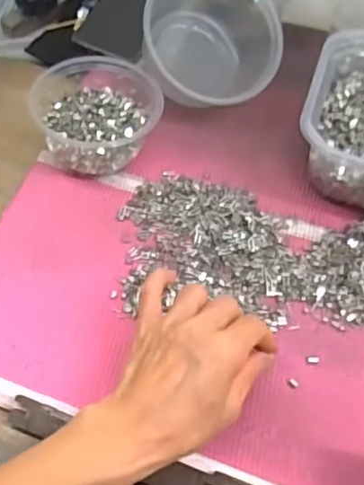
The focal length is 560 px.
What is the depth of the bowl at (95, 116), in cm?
52.5
